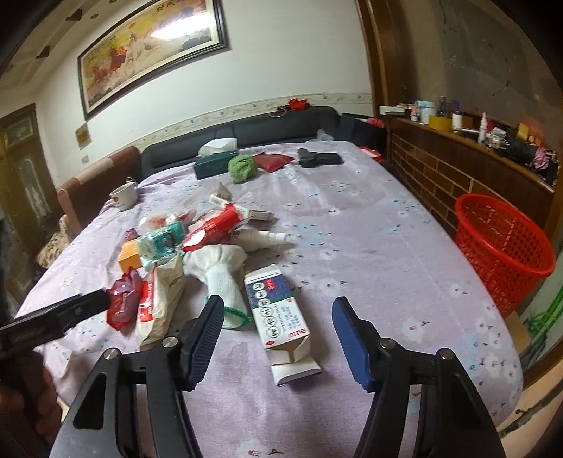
Looking at this photo, would you say pixel <301, 231> is nearer to the camera than pixel <126, 87>? Write 1 for yes and 0 for no. 1
How far off is pixel <147, 227> from pixel <407, 142>? Use millimeters. roughly 1135mm
What's the depth of pixel <363, 170> in this frame? Use millimeters. roughly 466mm
